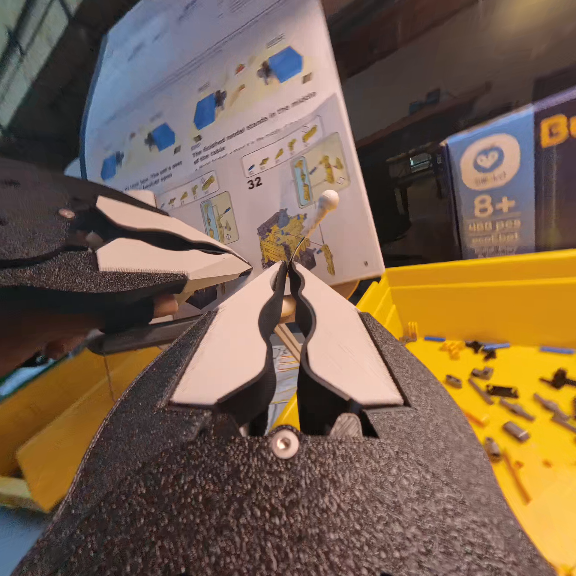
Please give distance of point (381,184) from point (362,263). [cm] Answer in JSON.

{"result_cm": 201.8}

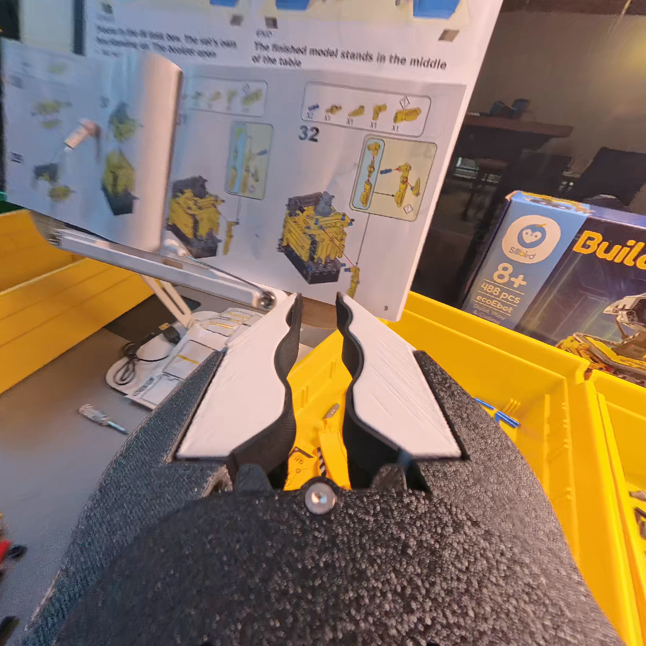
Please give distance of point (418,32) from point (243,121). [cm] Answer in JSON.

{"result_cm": 11.3}

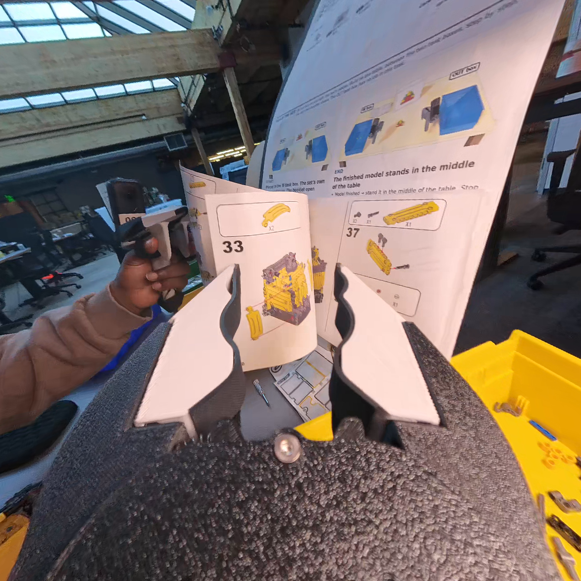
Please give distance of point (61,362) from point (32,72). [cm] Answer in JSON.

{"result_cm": 577.9}

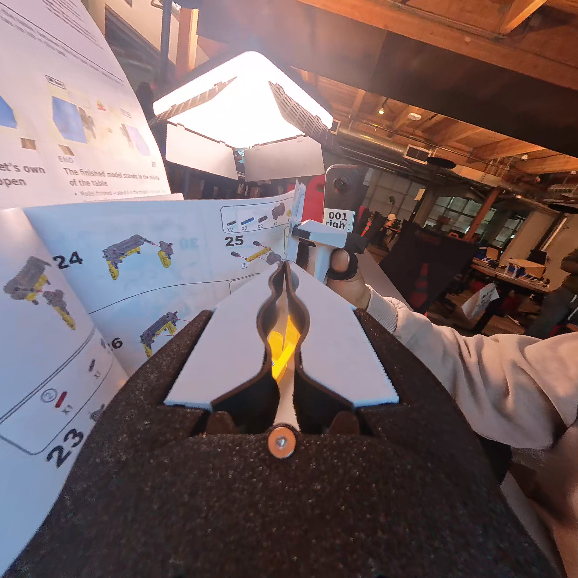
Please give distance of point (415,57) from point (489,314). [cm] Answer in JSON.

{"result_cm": 338.4}

